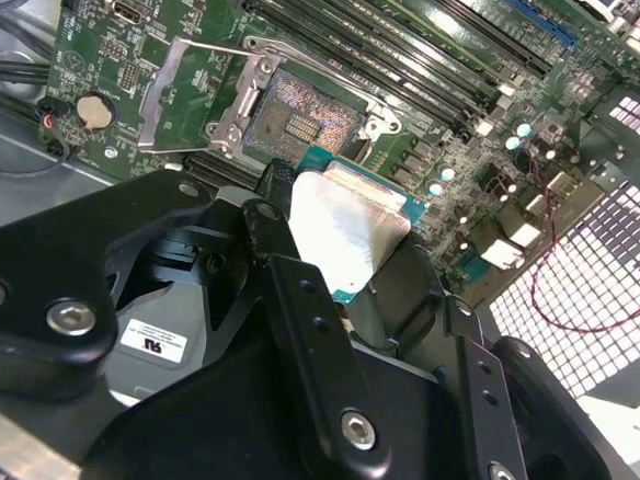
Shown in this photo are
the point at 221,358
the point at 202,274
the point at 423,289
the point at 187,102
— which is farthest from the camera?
the point at 187,102

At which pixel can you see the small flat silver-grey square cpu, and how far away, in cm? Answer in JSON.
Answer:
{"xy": [351, 229], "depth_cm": 14.4}

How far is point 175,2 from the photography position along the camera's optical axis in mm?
224

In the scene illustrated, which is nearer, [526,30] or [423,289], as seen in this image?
[423,289]

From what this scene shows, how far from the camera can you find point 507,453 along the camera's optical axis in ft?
0.240

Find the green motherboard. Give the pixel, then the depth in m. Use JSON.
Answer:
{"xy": [87, 47], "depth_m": 0.237}

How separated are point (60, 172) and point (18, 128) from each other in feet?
0.141

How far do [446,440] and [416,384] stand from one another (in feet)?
0.043

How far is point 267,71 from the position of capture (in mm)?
238

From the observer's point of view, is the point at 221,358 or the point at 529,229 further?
the point at 529,229

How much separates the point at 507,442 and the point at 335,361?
0.113 ft

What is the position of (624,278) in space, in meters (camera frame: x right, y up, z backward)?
(0.153, -0.020, -0.219)

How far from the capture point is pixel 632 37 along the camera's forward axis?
0.566 feet

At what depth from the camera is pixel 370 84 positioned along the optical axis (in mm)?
246

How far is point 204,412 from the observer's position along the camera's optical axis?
0.200 feet

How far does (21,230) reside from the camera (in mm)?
69

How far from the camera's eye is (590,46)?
21.2 centimetres

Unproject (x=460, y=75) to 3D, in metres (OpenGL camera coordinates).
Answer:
(0.078, 0.091, -0.241)

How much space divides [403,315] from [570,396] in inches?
1.85
